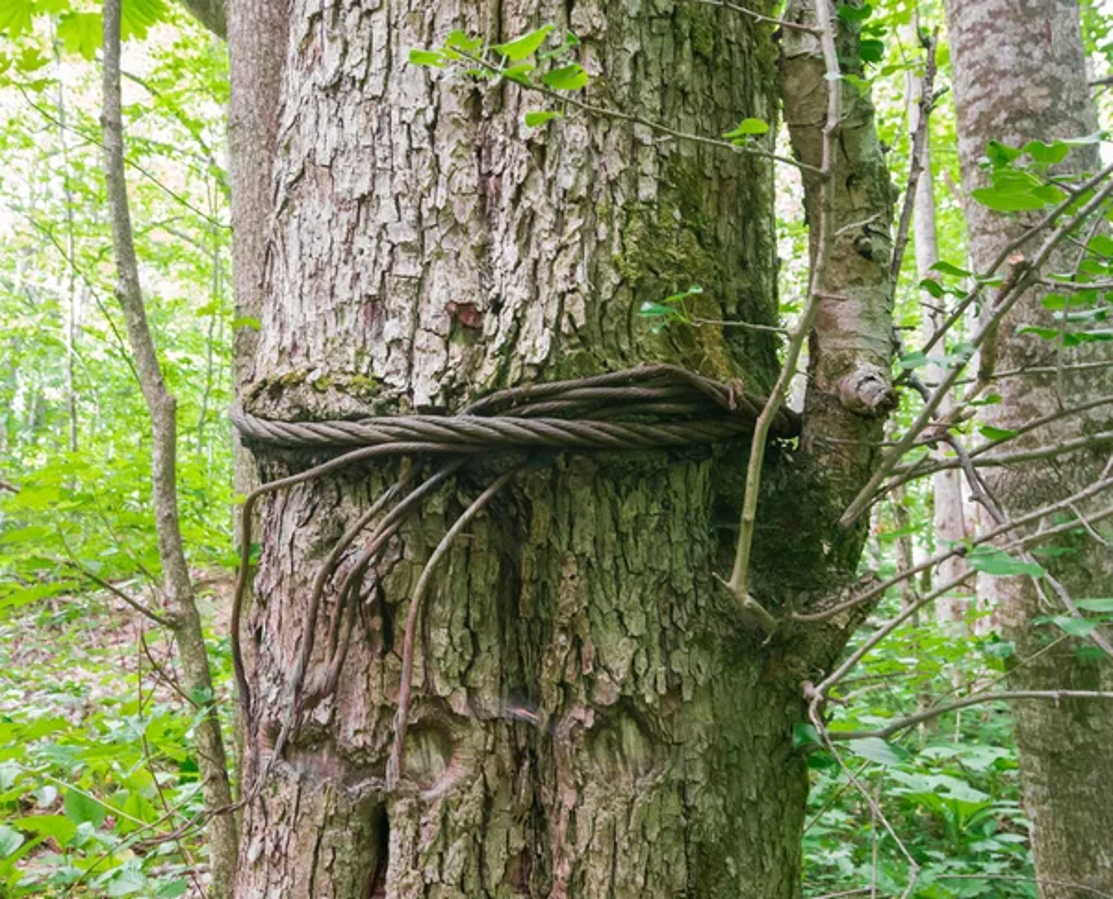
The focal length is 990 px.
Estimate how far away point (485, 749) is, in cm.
77.8
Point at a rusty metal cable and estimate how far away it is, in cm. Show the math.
Location: (464, 438)
Opposite edges: (230, 621), (687, 371)
Apparent span = √((687 - 230)² + (621 - 371)²) = 521 px
Physical span ≈ 40.3 cm
Depth = focal length × physical span / apparent span = 990 × 40.3 / 521 = 76.6 cm
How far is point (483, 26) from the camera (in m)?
0.818
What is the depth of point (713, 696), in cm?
81.2
